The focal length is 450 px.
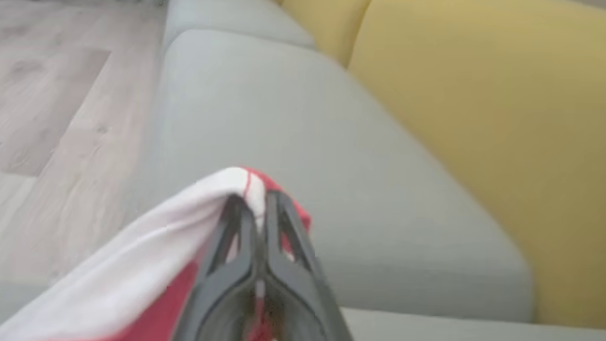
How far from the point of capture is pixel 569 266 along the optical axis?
68.6 centimetres

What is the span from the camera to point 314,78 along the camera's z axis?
117.3cm

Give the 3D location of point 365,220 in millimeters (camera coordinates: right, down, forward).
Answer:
(82, 66, 618)

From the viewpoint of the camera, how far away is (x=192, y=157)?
2.144ft

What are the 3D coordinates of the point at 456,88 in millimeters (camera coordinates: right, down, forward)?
(322, -174, 992)

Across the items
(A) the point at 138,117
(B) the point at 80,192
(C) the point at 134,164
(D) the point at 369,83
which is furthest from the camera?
(A) the point at 138,117

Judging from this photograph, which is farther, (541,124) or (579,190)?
(541,124)

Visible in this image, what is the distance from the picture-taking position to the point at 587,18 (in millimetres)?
784

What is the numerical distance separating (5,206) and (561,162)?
109.4 centimetres

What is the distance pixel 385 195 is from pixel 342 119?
0.961ft

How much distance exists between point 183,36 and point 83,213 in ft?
2.058

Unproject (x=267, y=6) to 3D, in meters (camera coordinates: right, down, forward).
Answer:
(-0.173, -0.792, 2.162)

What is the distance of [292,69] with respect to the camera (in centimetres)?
117.9

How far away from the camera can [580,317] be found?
674 millimetres

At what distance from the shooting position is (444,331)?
449 millimetres

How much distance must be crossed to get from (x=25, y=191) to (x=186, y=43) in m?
0.577

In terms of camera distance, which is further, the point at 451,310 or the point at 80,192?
the point at 80,192

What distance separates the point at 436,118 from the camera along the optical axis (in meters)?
1.039

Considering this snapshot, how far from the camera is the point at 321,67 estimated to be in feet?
4.310

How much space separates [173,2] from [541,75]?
165.7 centimetres

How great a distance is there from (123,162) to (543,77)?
1.038 metres

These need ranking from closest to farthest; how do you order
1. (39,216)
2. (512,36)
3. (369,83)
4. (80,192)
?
1. (512,36)
2. (39,216)
3. (80,192)
4. (369,83)

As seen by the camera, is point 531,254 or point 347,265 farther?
point 531,254
